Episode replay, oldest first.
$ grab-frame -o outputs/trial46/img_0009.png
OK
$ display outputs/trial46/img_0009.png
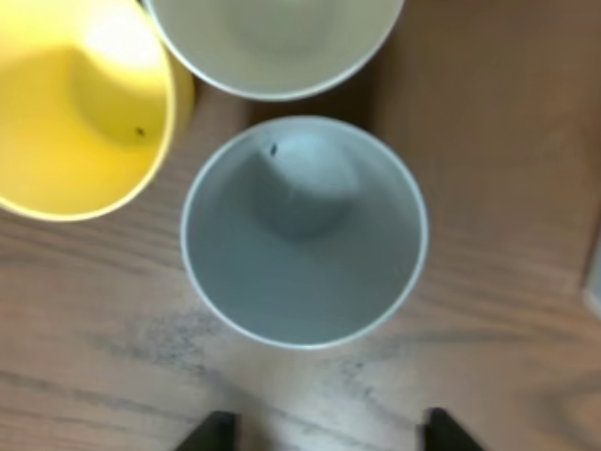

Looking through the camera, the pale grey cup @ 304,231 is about 26 centimetres away.
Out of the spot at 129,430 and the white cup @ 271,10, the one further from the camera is the spot at 129,430.
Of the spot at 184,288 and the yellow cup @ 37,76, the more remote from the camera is the spot at 184,288.
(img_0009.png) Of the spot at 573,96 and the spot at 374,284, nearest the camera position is the spot at 374,284.
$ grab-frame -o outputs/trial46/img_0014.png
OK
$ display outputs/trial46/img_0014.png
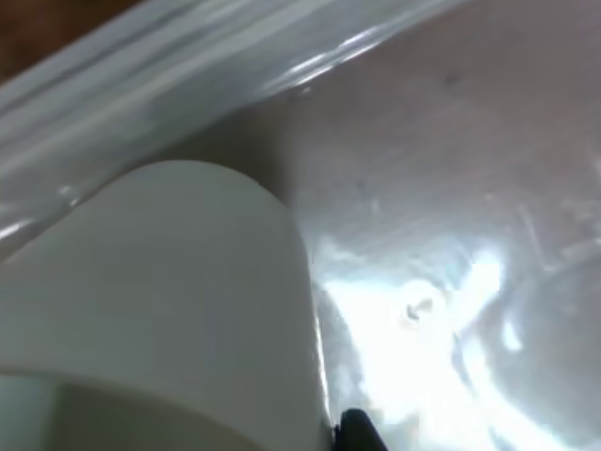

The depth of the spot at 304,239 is 17 centimetres.
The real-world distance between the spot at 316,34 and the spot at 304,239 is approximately 6 centimetres.
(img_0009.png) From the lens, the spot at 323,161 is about 25 centimetres away.
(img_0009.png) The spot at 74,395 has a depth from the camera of 28 centimetres.
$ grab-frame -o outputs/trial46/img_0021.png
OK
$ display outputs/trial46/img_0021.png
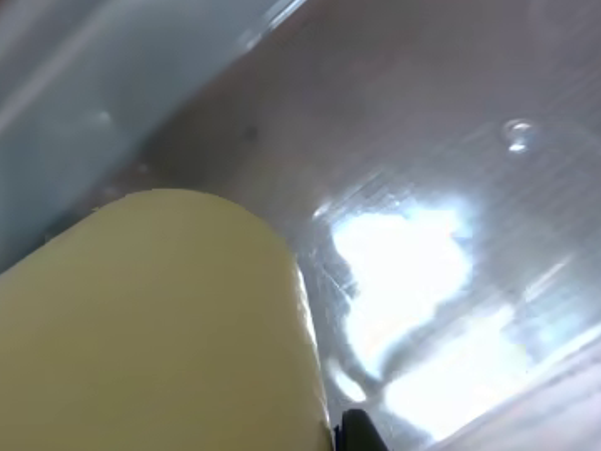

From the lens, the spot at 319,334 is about 20 centimetres away.
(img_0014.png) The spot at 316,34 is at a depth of 15 centimetres.
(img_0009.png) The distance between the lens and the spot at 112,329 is 27 centimetres.
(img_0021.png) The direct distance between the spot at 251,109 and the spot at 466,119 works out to 7 centimetres.
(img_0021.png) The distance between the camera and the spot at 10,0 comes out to 17 centimetres.
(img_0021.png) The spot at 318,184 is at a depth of 18 centimetres.
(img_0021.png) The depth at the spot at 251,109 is 18 centimetres.
